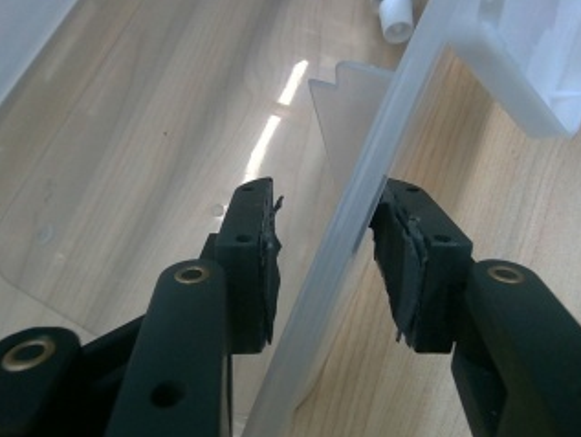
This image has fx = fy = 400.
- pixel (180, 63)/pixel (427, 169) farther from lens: Pixel (180, 63).
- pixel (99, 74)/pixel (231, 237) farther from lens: Pixel (99, 74).
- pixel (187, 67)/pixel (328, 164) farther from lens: Pixel (187, 67).
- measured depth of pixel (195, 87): 204mm.
